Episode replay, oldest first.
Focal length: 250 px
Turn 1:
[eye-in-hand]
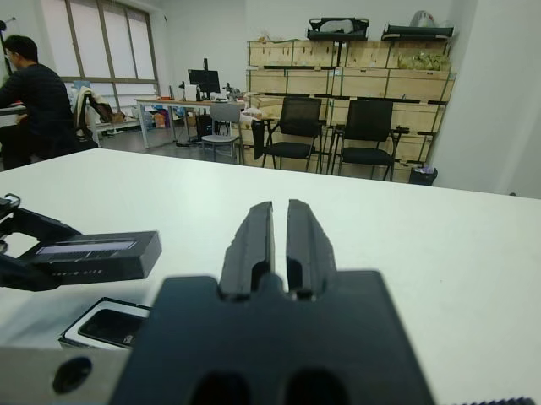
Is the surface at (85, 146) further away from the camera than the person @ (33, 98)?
yes
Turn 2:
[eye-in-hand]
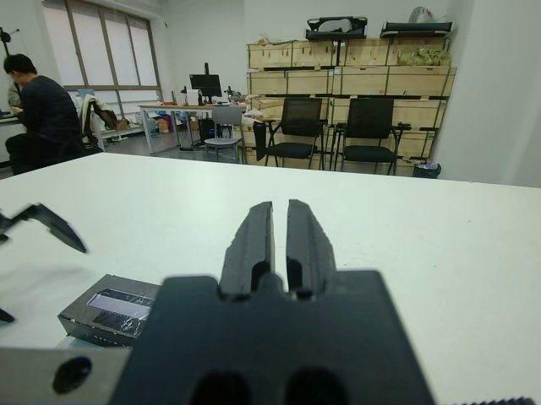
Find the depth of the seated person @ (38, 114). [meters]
1.64 m
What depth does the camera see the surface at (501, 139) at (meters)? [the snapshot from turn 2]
2.22 m
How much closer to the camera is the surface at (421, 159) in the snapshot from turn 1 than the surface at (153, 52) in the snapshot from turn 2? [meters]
2.07 m
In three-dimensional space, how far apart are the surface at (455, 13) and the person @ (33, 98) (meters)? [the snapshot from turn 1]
3.73 m
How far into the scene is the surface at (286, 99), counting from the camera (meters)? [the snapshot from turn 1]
2.78 m
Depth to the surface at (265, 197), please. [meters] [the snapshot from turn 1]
0.56 m
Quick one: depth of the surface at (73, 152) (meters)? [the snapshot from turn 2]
1.87 m
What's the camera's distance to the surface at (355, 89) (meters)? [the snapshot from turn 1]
2.78 m
